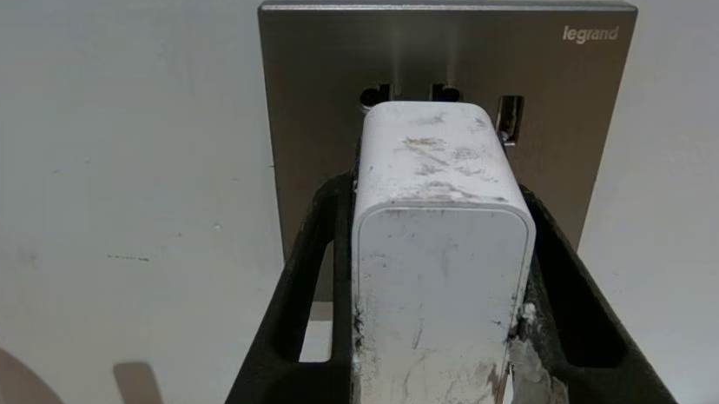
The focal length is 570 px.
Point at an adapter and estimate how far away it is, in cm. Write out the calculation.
Position in the image: (439, 271)
Edges: (352, 272), (529, 272)
Apparent span = 529 − 352 = 177 px
Real span ≈ 3.0 cm
Depth = focal length × real span / apparent span = 570 × 3.0 / 177 = 9.7 cm
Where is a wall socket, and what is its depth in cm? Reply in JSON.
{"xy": [567, 124], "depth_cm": 15.1}
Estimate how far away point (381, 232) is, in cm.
9.2
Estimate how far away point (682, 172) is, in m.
0.173
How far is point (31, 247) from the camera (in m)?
0.170
